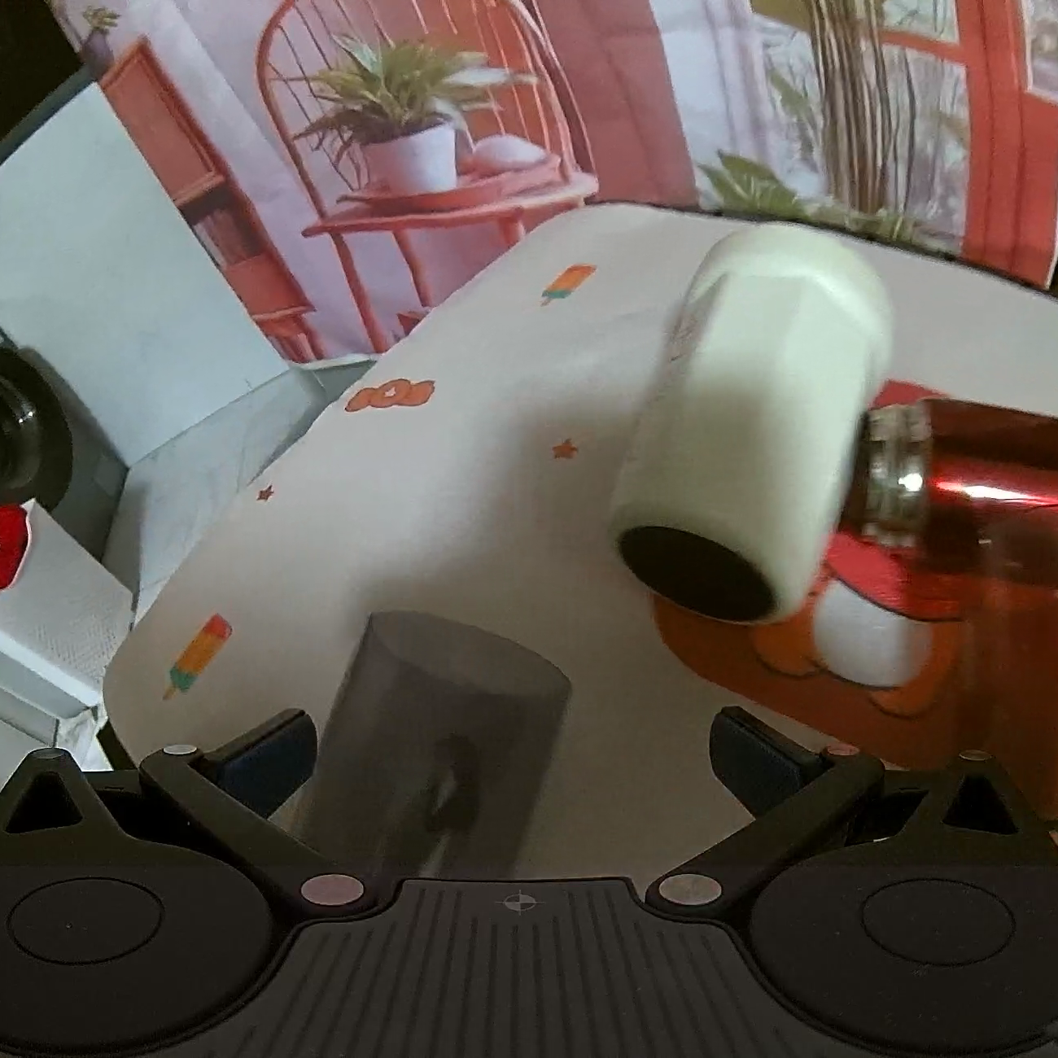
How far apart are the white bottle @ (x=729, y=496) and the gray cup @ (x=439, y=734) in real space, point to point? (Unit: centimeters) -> 13.4
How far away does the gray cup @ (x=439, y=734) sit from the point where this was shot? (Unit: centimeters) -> 22.1
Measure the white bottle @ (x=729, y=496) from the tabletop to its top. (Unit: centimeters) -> 8.6
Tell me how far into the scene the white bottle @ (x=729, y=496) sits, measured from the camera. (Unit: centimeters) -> 16.2
